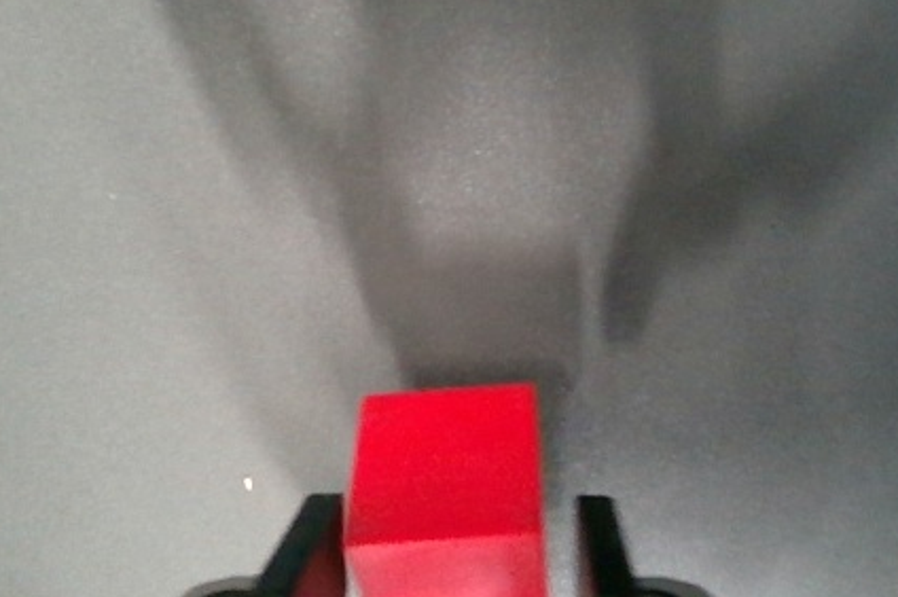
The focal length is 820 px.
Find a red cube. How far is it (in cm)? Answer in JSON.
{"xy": [443, 534], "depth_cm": 13.3}
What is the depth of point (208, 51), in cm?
13.8
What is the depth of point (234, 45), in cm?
13.7
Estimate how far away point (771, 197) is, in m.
0.154
